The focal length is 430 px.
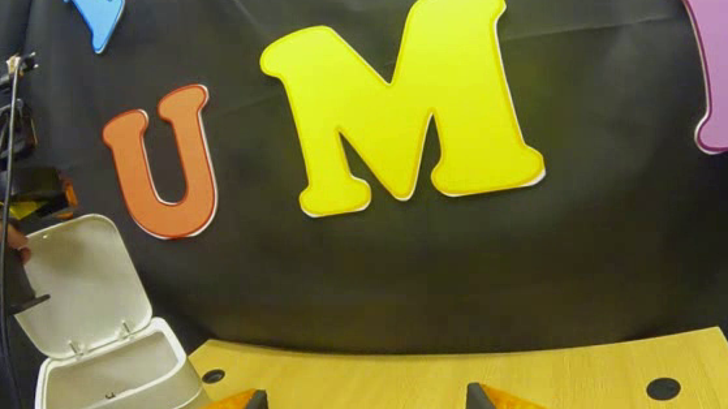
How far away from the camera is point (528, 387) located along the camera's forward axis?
56.0 centimetres

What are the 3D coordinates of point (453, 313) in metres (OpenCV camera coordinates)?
(0.144, 0.196, 0.636)

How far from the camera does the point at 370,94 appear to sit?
0.553 meters

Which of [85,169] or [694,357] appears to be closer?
[694,357]

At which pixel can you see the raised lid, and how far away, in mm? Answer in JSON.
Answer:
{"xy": [89, 285], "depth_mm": 463}

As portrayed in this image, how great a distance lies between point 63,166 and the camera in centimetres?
86.2

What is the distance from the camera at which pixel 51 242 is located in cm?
42.3

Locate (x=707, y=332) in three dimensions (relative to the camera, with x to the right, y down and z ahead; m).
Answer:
(0.597, 0.247, 0.509)

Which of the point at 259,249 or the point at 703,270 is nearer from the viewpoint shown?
the point at 703,270

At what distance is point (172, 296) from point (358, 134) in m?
0.590

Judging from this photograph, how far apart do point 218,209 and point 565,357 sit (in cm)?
66.9

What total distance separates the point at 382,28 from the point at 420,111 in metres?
0.142

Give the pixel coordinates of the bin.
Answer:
[111, 396]

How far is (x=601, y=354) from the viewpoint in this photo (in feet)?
1.896

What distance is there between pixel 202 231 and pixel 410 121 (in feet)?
1.470

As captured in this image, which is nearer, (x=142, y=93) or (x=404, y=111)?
(x=404, y=111)

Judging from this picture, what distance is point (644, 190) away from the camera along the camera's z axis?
45.9 centimetres

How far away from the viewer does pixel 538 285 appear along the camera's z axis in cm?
56.8

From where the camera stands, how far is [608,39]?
0.418 metres
